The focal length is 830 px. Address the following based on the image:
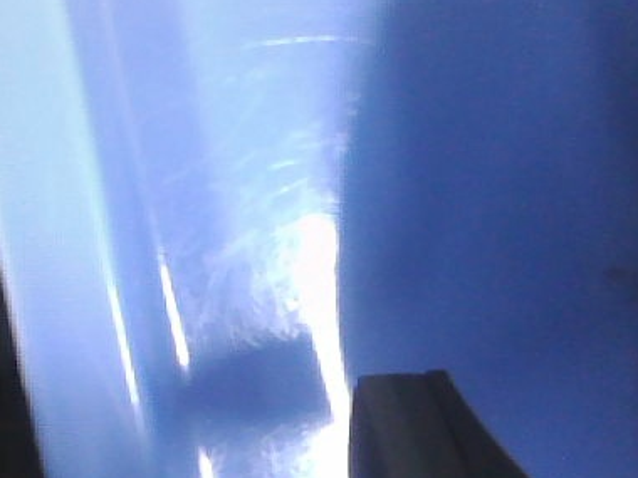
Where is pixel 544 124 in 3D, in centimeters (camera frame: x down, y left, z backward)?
(-2.0, -4.0, -15.4)

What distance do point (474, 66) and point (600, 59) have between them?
0.02 m

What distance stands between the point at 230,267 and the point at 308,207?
0.056 ft

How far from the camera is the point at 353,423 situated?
0.355 feet

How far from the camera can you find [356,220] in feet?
0.48

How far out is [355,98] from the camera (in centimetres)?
14.6

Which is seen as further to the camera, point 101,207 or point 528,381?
point 528,381

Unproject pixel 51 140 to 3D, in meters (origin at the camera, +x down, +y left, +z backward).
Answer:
(-0.012, 0.033, -0.101)

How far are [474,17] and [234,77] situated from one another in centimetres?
4.4

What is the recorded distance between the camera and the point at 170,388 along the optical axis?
0.14m

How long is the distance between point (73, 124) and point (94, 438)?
4.0 cm

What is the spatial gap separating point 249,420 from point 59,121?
65mm

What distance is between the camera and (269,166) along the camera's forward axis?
0.471 feet

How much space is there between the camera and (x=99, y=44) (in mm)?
135

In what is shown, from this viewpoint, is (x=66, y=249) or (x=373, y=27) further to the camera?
(x=373, y=27)

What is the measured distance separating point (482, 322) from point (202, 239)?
52 mm

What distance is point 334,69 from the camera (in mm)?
146

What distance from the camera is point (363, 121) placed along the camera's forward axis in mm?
147

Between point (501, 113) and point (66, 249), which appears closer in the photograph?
point (66, 249)

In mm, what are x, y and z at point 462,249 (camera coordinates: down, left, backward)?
(2, -25, -152)

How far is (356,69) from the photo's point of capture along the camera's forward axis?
0.480 feet
